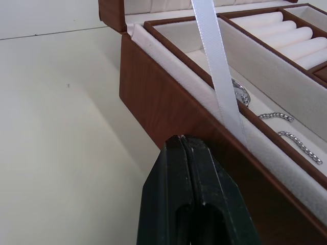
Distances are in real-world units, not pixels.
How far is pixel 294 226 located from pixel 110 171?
0.09 metres

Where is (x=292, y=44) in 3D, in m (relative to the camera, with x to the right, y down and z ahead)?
(0.097, -0.058, 0.150)

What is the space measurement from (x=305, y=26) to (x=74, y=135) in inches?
8.04

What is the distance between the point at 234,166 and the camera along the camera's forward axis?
0.272 feet

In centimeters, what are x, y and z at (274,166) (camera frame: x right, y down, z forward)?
(4.0, 1.6, 7.2)

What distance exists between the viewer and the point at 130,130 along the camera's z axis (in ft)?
0.46

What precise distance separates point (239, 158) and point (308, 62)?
0.331 ft

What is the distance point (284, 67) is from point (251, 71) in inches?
0.83

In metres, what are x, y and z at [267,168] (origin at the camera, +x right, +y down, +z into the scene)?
(0.038, 0.017, 0.074)

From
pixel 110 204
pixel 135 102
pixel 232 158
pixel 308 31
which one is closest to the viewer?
pixel 232 158

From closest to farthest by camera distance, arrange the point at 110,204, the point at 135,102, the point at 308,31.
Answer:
the point at 110,204 → the point at 135,102 → the point at 308,31

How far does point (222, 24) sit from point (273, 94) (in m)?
0.06

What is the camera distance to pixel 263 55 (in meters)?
0.13

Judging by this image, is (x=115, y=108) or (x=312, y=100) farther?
(x=115, y=108)

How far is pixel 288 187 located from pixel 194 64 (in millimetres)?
62

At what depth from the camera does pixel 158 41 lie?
107 millimetres

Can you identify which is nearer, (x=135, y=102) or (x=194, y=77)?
(x=194, y=77)

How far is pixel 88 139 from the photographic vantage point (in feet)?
0.42

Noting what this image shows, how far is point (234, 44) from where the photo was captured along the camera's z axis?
0.14 m

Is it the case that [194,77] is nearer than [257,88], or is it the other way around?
[194,77]

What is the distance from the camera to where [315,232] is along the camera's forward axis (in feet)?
0.21

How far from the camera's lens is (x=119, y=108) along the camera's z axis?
151 mm

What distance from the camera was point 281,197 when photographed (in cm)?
7.1
